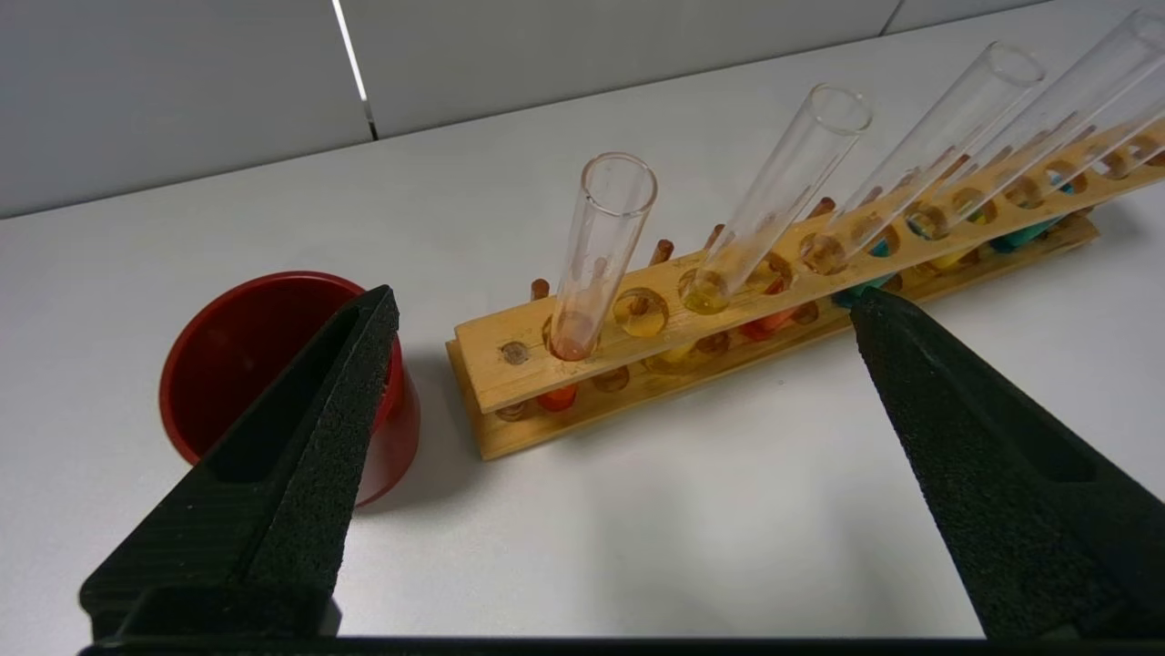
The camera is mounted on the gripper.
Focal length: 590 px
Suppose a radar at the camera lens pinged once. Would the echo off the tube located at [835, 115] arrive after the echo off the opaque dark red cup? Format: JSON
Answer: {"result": "no"}
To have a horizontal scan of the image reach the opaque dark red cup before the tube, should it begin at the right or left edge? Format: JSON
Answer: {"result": "left"}
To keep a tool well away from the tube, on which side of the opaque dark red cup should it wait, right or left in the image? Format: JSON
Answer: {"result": "left"}
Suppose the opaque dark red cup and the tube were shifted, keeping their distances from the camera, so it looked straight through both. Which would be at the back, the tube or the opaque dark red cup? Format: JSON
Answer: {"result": "the opaque dark red cup"}
